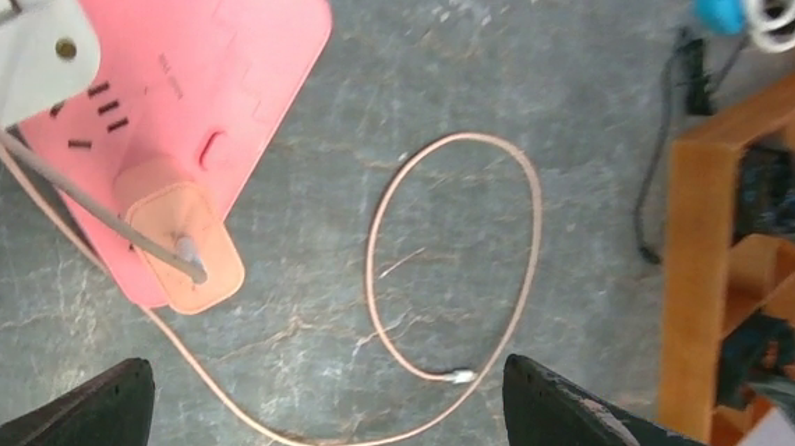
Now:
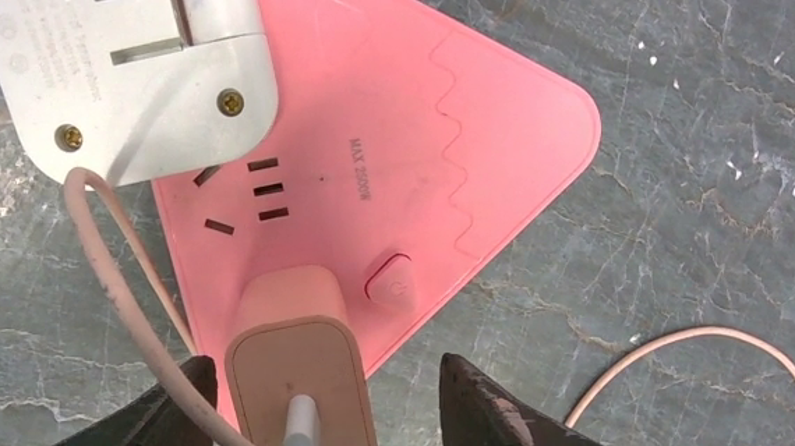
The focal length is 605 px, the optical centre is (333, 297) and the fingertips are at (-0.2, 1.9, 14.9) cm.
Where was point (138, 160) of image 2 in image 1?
[9, 107]
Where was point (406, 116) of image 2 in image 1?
[194, 29]
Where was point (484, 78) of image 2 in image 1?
out of view
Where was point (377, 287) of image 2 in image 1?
[208, 161]
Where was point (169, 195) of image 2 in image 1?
[34, 130]
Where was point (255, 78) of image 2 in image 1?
[77, 26]
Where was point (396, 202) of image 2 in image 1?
[204, 95]
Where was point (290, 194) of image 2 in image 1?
[126, 107]
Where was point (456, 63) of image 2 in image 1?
out of view
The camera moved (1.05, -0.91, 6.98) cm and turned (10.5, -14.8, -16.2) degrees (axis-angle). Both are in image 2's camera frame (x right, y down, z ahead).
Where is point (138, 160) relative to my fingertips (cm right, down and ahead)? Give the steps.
Same point in image 1: (9, 107)
Lens distortion: small
Corrected for the turn = (9, 107) rotated by (-10.5, 14.8, 16.2) degrees = (239, 182)
Disparity in x = 239 - 138 = 101 px
Pixels from centre = 239 - 333 = -94 px
Depth = (focal length * move right - pixels from centre * move ahead) / disparity = (605 * 1.05 - (-94) * 6.98) / 101 = (635.25 - (-656.12)) / 101 = 1291.37 / 101 = 12.8 cm
Right of the camera = (x - centre x) * depth / focal length = (138 - 333) * 12.8 / 605 = -4.1 cm
Down from the camera = (y - centre y) * depth / focal length = (160 - 297) * 12.8 / 605 = -2.9 cm
From the fingertips = (right, down, depth) - fingertips = (-4.1, -2.9, 12.8) - (-0.2, 1.9, 14.9) = (-3.9, -4.8, -2.1) cm
Would the fingertips close on that exact spot? no
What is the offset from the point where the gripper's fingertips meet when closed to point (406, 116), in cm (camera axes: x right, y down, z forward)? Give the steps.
Same point in image 1: (194, 29)
Lens distortion: small
Corrected for the turn = (194, 29) rotated by (-10.5, 14.8, 16.2) degrees = (414, 150)
Disparity in y = 150 - 116 = 34 px
Pixels from centre = 150 - 297 = -147 px
Depth = (focal length * move down - pixels from centre * move ahead) / disparity = (605 * (-0.91) - (-147) * 6.98) / 34 = (-550.55 - (-1026.06)) / 34 = 475.51 / 34 = 14.0 cm
Right of the camera = (x - centre x) * depth / focal length = (406 - 333) * 14.0 / 605 = 1.7 cm
Down from the camera = (y - centre y) * depth / focal length = (116 - 297) * 14.0 / 605 = -4.2 cm
From the fingertips = (right, down, depth) - fingertips = (1.7, -4.2, 14.0) - (-0.2, 1.9, 14.9) = (1.9, -6.1, -0.9) cm
Would the fingertips close on that exact spot? no
